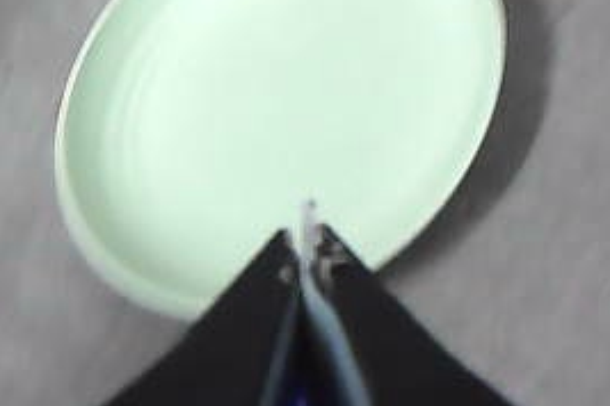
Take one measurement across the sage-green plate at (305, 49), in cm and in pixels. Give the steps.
Real size ≈ 19.8 cm
Edge pixels: (55, 149), (503, 28)
Size in pixels = √((503 - 55)² + (149 - 28)²) = 464 px
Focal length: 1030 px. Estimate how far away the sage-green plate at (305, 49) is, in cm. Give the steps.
Distance = focal length × real size / size in pixels = 1030 × 19.8 / 464 = 44.0 cm
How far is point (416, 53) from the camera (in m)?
0.414
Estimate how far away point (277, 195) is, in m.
0.412
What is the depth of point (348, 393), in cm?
9.2
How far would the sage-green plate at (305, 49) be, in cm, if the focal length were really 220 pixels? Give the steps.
Distance = focal length × real size / size in pixels = 220 × 19.8 / 464 = 9.4 cm
